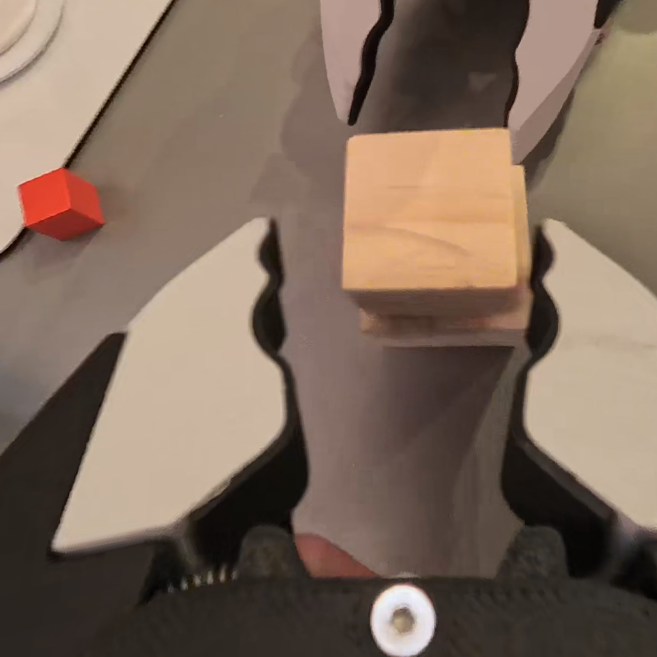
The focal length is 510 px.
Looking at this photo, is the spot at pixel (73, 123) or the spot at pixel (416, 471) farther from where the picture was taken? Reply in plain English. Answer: Between the spot at pixel (73, 123) and the spot at pixel (416, 471), the one lying at greater depth is the spot at pixel (73, 123).
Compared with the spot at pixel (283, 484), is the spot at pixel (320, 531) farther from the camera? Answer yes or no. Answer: yes
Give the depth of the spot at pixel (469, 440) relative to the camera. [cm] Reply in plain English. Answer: The spot at pixel (469, 440) has a depth from the camera of 18.8 cm.
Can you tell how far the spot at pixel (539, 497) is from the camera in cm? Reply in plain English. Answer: The distance between the camera and the spot at pixel (539, 497) comes out to 7.0 cm.
